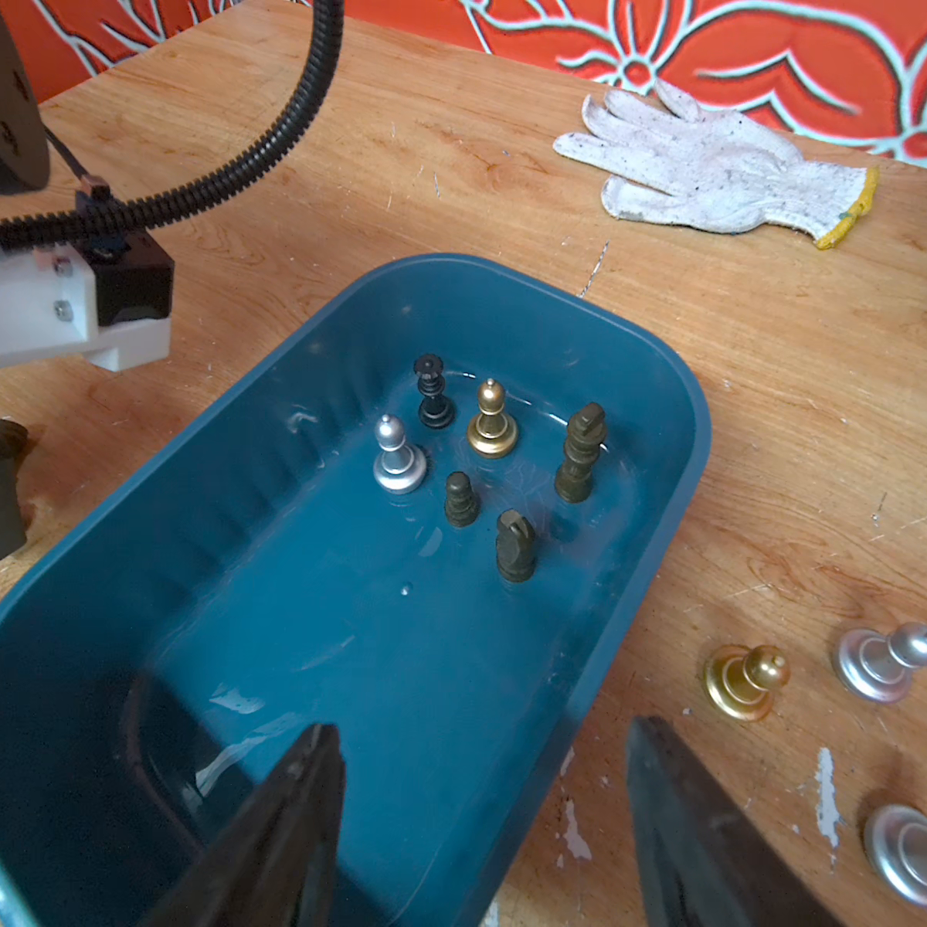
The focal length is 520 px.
Treating the picture as a map oriented with south at the top, which is further south: the gold pawn seen at (x=492, y=426) or the silver pawn seen at (x=878, y=661)? The gold pawn.
Once the picture is given a quarter turn to the right, is the silver pawn seen at (x=878, y=661) positioned lower or higher than the gold pawn seen at (x=492, y=426)? Lower.
With y growing downward, would a filter keeping objects whose y is greater than the y of the gold pawn seen at (x=492, y=426) keep the silver pawn seen at (x=878, y=661)? Yes.
If you had to point to where the silver pawn seen at (x=878, y=661) isn't, would you point left or right of centre? Left.
